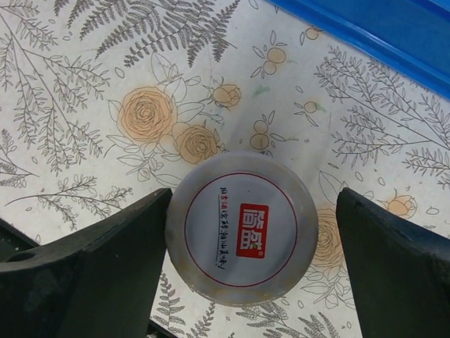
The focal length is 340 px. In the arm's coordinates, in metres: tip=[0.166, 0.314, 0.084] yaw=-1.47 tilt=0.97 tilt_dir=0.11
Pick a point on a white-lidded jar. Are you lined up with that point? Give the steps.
White-lidded jar: at (241, 230)
Spot straight below the gripper: (253, 196)
Offset right in the picture ≈ -0.004 m
Offset up in the picture ≈ -0.012 m
Picture right, in the arm's axes = (cos(yaw), sin(yaw)) = (cos(-1.47), sin(-1.47)) = (0.101, -0.995)
Picture up, in the arm's axes = (-sin(yaw), cos(yaw)) = (0.995, 0.101)
Move = offset right × picture right + offset up × picture up = -0.004 × (0.101, -0.995) + (-0.012) × (0.995, 0.101) = (-0.012, 0.003) m
Target = tip + move = (0.166, 0.314) + (-0.012, 0.003) = (0.154, 0.317) m
Length of the move = √((-0.012)² + 0.003²) = 0.012 m
Lined up (within 0.02 m)? 0.012 < 0.02, so yes
